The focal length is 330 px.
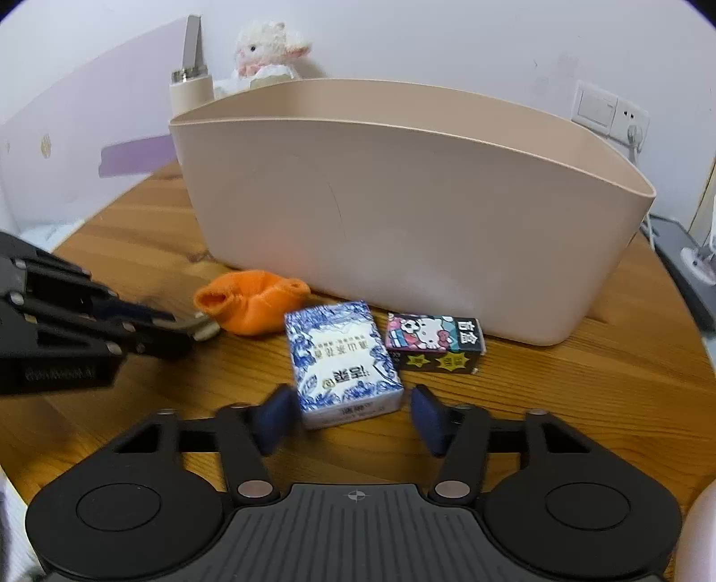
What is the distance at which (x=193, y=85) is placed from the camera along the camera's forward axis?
332mm

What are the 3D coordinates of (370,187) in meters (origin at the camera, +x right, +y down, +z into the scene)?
(0.006, -0.056, 0.141)

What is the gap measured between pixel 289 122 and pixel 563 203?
0.399ft

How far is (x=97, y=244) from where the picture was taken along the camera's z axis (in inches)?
11.05

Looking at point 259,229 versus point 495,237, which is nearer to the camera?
point 495,237

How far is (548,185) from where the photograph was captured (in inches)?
4.34

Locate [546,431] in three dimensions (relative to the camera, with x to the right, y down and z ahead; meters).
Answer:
(0.053, 0.033, 0.079)

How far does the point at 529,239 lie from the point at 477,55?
544mm

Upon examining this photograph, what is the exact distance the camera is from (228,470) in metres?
0.063

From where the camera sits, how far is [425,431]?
107mm

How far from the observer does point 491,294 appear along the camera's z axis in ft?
0.536

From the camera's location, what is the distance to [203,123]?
141 mm

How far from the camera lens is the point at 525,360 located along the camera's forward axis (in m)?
0.185

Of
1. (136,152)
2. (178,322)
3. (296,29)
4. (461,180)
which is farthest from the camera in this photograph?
(136,152)

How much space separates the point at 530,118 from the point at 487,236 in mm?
202

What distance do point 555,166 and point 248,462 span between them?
0.140 metres

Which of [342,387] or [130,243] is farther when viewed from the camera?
[130,243]

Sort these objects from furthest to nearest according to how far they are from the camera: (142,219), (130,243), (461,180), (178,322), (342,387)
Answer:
1. (142,219)
2. (130,243)
3. (178,322)
4. (342,387)
5. (461,180)

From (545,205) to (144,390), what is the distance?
22.6 cm

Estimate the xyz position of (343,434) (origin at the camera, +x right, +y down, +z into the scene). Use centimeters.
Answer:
(-0.6, 5.7, 15.3)

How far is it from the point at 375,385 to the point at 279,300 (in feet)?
0.240

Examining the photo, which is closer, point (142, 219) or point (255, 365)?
point (255, 365)

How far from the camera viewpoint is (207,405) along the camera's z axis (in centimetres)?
16.1
